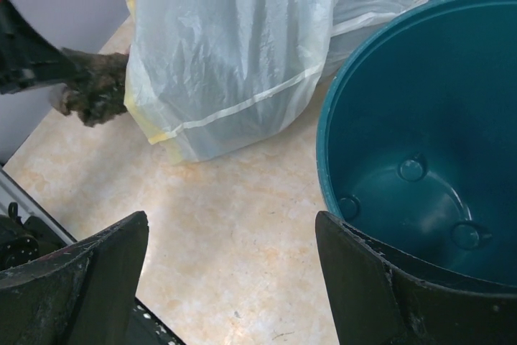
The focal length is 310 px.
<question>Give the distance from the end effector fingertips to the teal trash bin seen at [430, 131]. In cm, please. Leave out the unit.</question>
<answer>34.9</answer>
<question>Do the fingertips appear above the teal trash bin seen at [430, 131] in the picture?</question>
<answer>no</answer>
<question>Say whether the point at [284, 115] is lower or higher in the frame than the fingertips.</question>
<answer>higher</answer>
